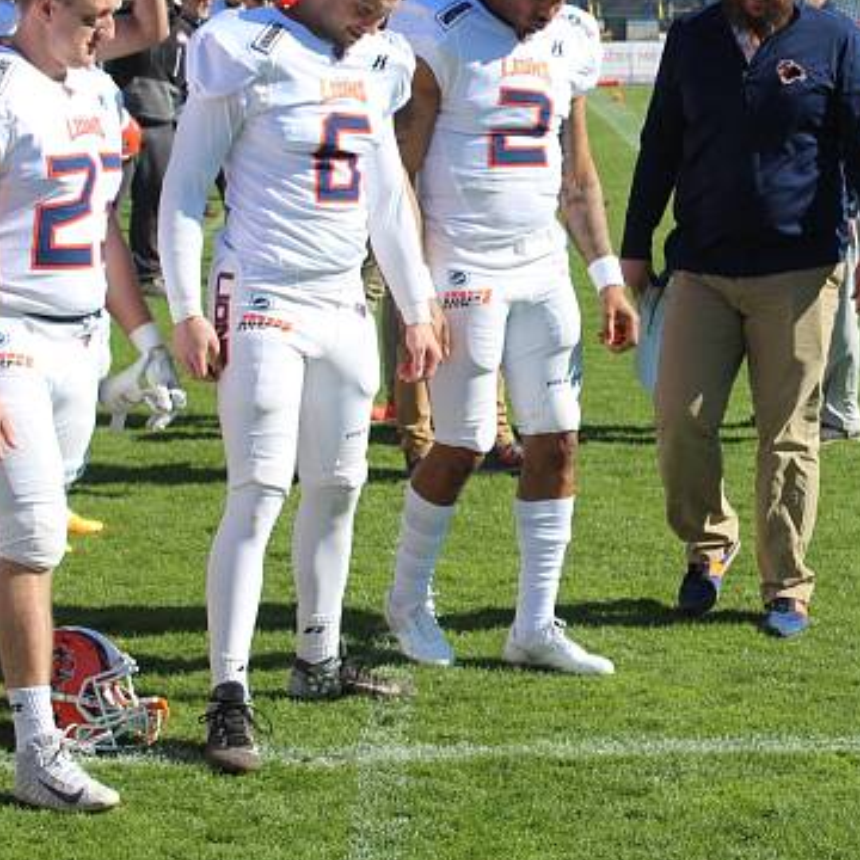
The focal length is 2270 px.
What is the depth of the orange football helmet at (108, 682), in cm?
521.9
